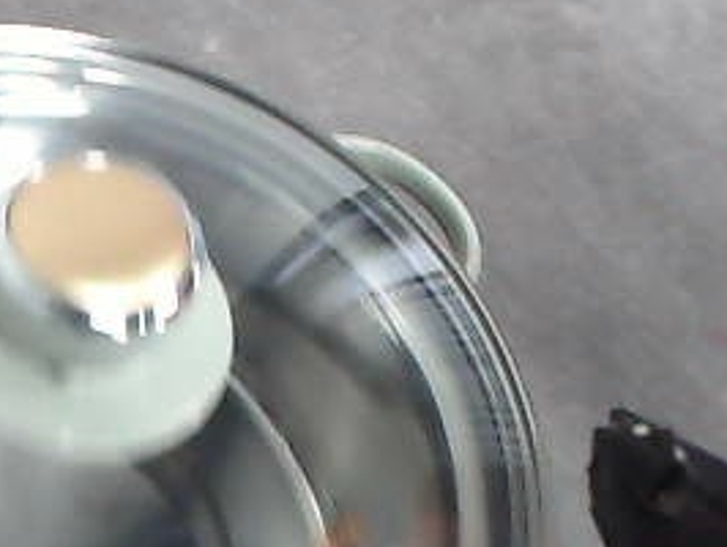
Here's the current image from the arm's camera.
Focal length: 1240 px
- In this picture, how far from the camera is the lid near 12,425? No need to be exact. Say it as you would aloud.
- ten inches
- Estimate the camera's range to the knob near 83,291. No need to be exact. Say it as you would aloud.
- ten inches
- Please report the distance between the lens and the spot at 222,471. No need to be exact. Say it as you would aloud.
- sixteen inches
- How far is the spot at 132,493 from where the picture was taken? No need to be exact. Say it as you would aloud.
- sixteen inches
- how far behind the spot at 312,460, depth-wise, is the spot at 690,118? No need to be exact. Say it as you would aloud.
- twelve inches
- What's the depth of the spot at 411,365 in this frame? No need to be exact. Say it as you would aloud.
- fourteen inches
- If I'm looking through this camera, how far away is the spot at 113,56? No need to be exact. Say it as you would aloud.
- fifteen inches
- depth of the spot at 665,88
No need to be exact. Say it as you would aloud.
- twenty-seven inches
